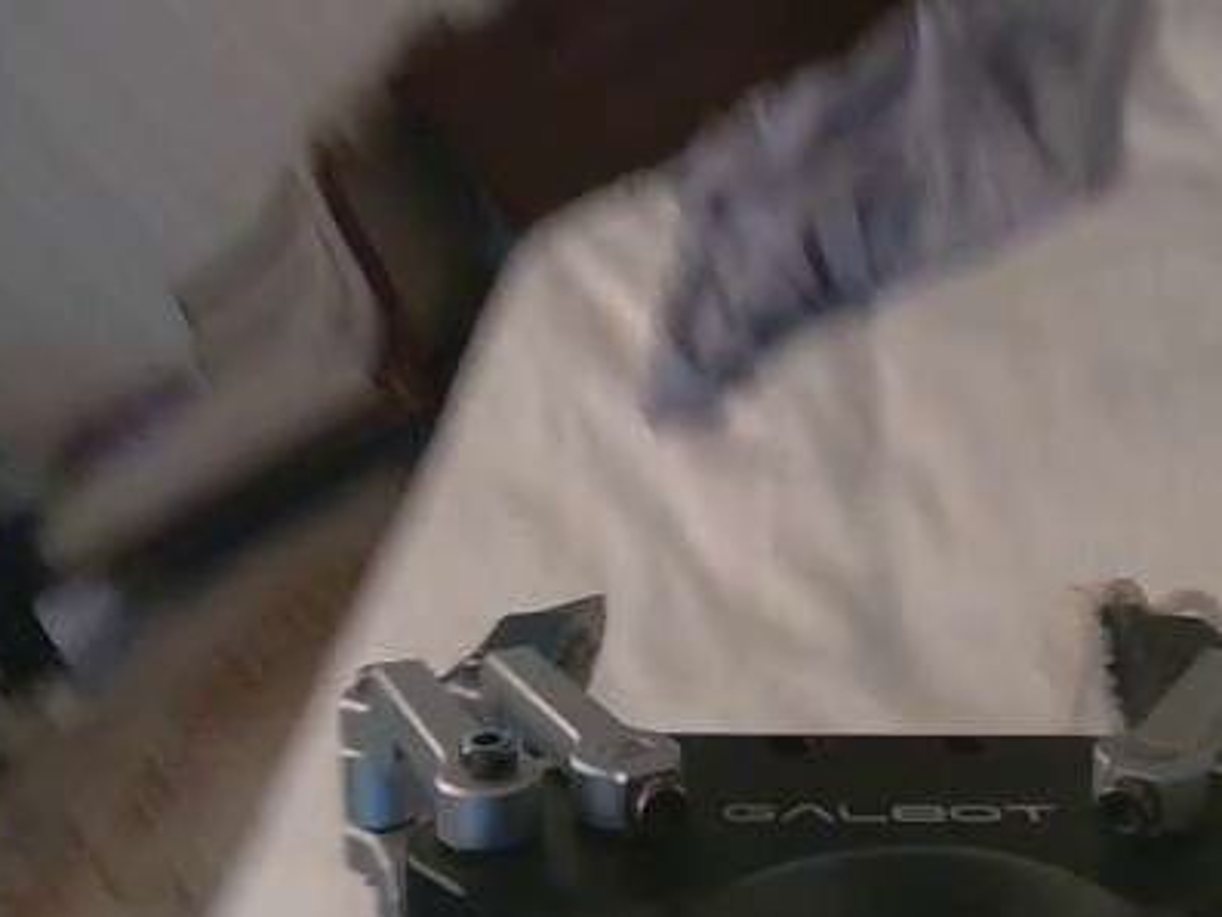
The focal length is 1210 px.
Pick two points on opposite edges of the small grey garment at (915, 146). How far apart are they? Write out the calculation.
Real size ≈ 48.0 cm
Edge pixels: (673, 284), (1136, 22)
Size in pixels = √((1136 - 673)² + (284 - 22)²) = 532 px
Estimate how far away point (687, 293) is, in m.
0.97
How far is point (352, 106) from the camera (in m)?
2.79
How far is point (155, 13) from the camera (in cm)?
330.7
